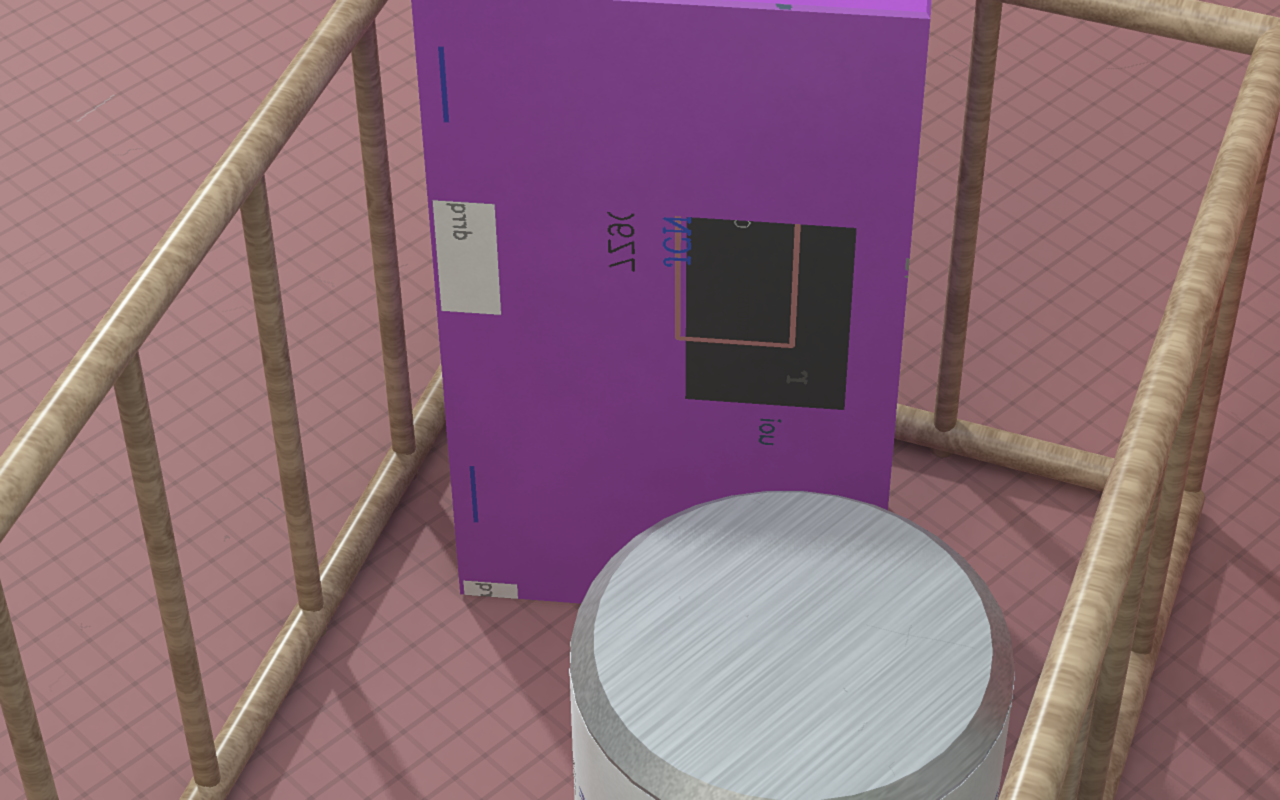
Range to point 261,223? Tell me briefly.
I'd say 50.6 centimeters.
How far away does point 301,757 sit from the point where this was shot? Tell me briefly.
About 56.9 centimeters.
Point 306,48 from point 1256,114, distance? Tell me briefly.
My estimate is 17.8 centimeters.
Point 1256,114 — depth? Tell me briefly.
I'd say 49.9 centimeters.
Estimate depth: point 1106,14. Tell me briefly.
Approximately 52.6 centimeters.
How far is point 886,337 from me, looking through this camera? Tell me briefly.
53.0 centimeters, roughly.
